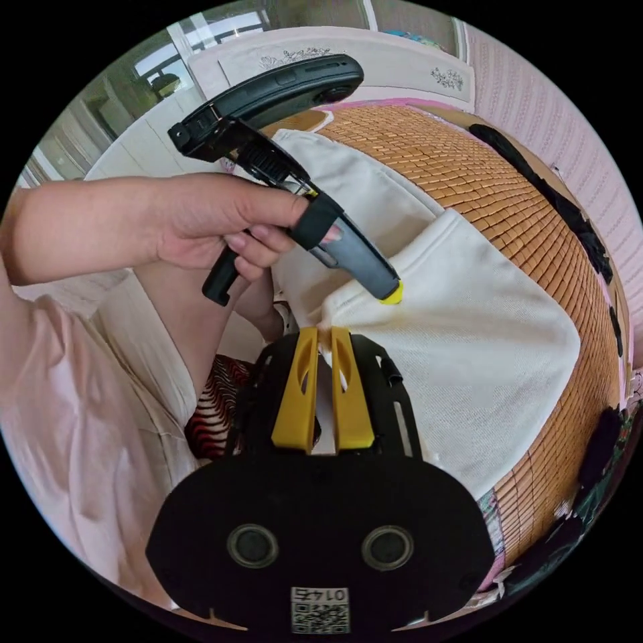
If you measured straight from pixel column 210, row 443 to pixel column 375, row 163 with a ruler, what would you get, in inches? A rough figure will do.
23 in

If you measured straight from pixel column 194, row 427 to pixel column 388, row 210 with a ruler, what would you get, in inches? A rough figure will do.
19 in

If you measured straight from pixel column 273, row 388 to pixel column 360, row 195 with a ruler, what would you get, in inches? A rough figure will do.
13 in

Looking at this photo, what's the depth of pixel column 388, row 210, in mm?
258 mm

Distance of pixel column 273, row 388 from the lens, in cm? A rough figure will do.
8 cm

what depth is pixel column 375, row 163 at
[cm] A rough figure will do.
27 cm

